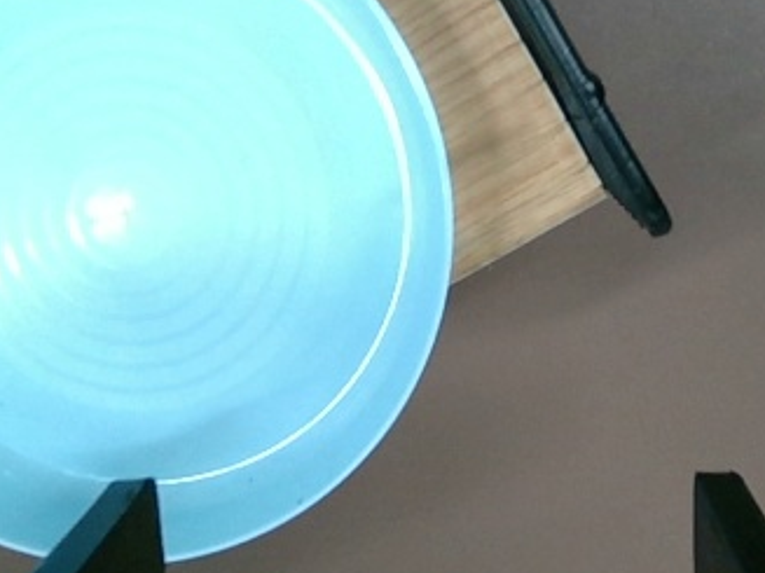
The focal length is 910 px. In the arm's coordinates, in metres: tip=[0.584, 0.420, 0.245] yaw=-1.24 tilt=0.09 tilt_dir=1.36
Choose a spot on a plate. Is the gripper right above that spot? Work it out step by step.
Plate: pixel (111, 195)
Going straight down, the gripper lands at: (502, 257)
Error right in the picture ≈ -0.098 m
Error up in the picture ≈ 0.046 m
Picture right, in the arm's axes = (cos(yaw), sin(yaw)) = (cos(-1.24), sin(-1.24)) = (0.325, -0.946)
Picture up, in the arm's axes = (-sin(yaw), cos(yaw)) = (0.946, 0.325)
Move = error right · picture right + error up · picture up = -0.098 · (0.325, -0.946) + 0.046 · (0.946, 0.325) = (0.012, 0.108) m
New position = tip + move = (0.584, 0.420) + (0.012, 0.108) = (0.596, 0.528) m
Distance to move = √(0.012² + 0.108²) = 0.109 m
Lined up (within 0.02 m)? 0.109 ≥ 0.02, so no
